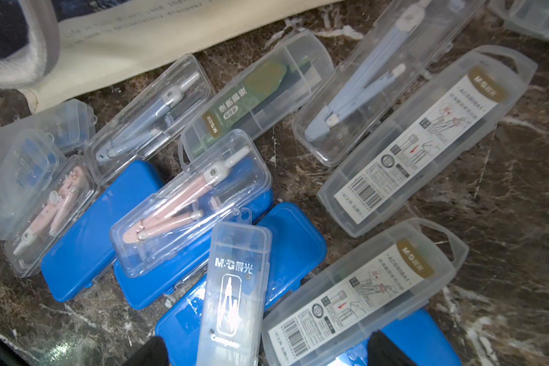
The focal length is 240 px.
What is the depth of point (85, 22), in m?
0.161
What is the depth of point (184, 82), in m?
0.205
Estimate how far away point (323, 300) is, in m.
0.161
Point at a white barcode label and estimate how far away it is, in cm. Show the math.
Pixel: (464, 105)
Opposite edges: (404, 131), (430, 161)
Apparent size = sqrt((430 - 404)^2 + (161 - 131)^2) = 40 px
True size ≈ 2.4 cm
Depth = focal length * true size / apparent size = 240 * 2.4 / 40 = 14.4 cm
